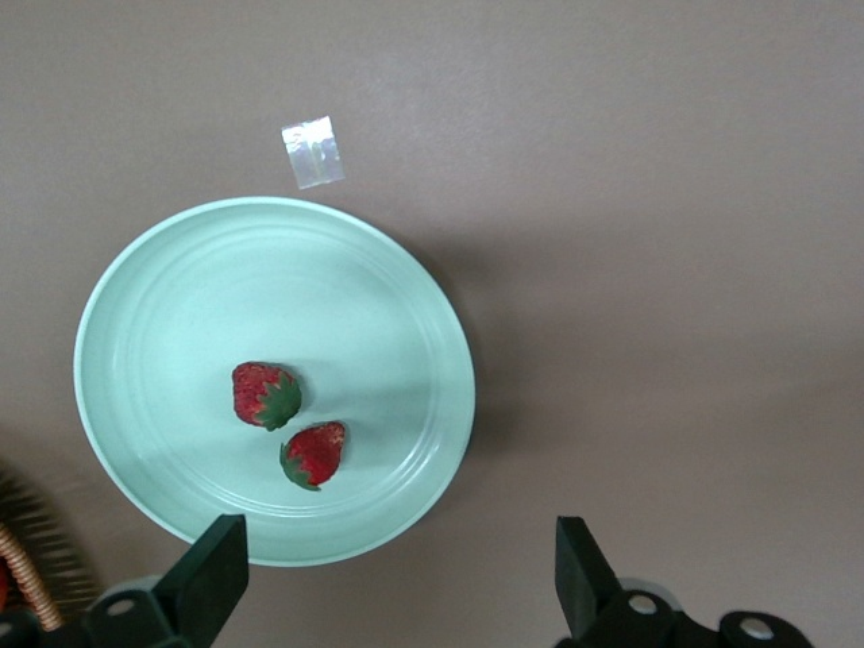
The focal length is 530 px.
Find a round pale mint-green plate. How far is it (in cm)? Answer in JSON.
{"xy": [164, 284], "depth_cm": 25.9}
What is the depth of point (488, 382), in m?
0.289
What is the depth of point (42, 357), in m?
0.279
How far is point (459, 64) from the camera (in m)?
0.247
